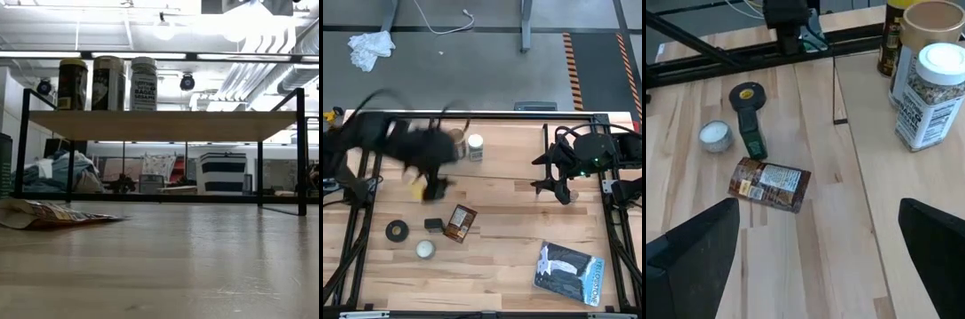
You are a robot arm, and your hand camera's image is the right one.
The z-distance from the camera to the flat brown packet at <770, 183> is 47.9 cm.
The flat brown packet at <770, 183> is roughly 7.2 cm across.
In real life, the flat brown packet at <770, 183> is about 12.5 cm long.
